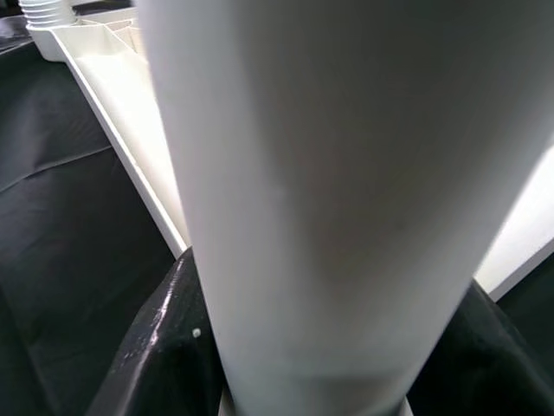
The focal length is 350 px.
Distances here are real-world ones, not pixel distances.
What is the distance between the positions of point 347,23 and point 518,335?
0.195 ft

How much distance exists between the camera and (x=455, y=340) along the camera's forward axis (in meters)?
0.060

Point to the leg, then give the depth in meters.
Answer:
(346, 172), 0.046 meters

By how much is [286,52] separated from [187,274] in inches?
1.82

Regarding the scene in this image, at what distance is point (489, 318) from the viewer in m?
0.061

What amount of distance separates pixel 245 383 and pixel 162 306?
20 mm

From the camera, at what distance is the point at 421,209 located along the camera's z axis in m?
0.049

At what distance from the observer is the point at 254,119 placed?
0.147 ft

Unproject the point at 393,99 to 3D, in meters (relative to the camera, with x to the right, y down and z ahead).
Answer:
(0.014, -0.012, 0.042)

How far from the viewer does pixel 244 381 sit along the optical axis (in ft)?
0.202

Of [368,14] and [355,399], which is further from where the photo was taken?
[355,399]

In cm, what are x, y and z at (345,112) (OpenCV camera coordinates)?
(0.9, -1.1, 4.3)

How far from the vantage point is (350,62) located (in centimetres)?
4.0

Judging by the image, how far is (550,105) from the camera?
0.147ft

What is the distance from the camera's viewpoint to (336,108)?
4.3 centimetres

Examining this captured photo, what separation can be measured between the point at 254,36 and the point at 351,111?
0.014 metres
